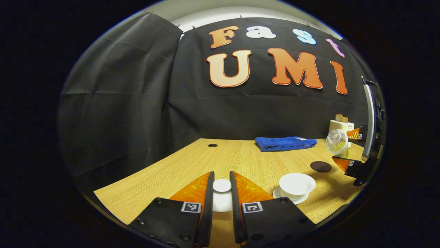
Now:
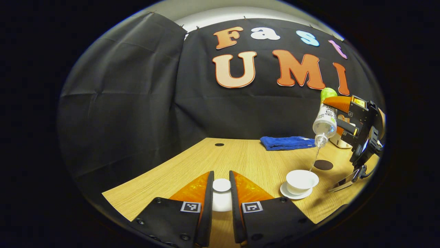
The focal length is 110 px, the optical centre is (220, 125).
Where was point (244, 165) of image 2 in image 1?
[237, 167]
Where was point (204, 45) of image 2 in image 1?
[199, 44]
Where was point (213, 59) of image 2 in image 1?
[208, 58]
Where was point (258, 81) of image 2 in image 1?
[252, 80]
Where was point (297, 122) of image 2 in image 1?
[293, 121]
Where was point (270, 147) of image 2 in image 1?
[264, 148]
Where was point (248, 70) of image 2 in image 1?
[242, 69]
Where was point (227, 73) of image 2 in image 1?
[221, 72]
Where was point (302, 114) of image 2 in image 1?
[299, 113]
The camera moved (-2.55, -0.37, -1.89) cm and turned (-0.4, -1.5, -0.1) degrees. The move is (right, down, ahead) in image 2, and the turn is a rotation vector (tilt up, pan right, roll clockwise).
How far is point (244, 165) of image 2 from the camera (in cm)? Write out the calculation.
Same point in image 1: (237, 167)
Lens distortion: too large to triangulate
Depth by eye ~ 40.6 cm
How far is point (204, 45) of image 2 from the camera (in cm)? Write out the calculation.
Same point in image 1: (199, 44)
Lens distortion: too large to triangulate
Depth by eye ~ 73.1 cm
